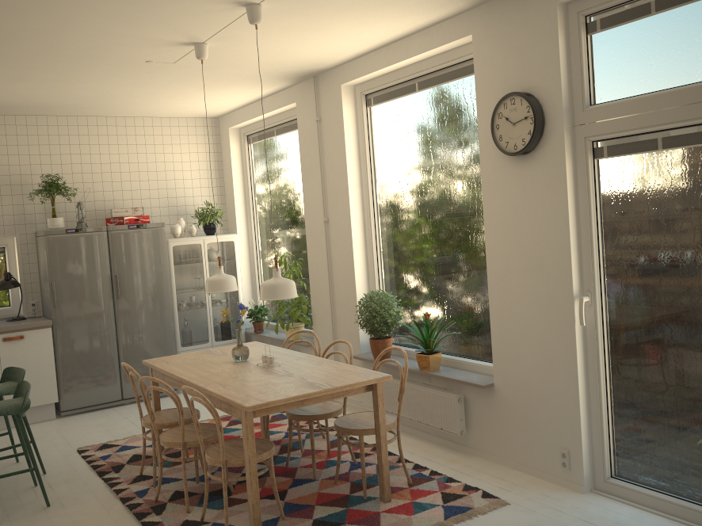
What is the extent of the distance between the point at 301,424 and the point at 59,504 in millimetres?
1982

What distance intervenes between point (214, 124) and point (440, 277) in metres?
3.83

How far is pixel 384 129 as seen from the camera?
5570mm

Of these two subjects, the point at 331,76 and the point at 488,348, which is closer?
the point at 488,348

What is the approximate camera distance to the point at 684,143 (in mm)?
3442

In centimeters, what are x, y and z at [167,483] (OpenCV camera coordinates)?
(-120, 144, 459)

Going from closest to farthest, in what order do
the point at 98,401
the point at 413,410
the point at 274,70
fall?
the point at 413,410 → the point at 274,70 → the point at 98,401

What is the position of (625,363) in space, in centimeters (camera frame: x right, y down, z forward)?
(149, 54, 384)

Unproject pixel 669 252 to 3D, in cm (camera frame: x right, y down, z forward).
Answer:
(160, -5, 356)

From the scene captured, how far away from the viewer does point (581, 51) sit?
3.85m

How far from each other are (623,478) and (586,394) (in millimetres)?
491

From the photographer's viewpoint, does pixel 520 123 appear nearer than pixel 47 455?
Yes

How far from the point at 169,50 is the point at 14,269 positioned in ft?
10.9

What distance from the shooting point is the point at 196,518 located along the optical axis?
4.00 meters

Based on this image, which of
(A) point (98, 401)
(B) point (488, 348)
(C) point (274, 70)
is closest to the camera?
(B) point (488, 348)

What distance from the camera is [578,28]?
385 cm

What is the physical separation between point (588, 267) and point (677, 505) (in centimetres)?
130

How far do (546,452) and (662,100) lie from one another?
2108 mm

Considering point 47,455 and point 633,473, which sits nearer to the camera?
point 633,473

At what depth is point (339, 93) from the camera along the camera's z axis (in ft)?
18.9

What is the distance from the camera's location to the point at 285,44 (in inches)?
193

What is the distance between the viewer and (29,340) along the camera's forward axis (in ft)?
20.7

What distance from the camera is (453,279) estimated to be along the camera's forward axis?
505 centimetres
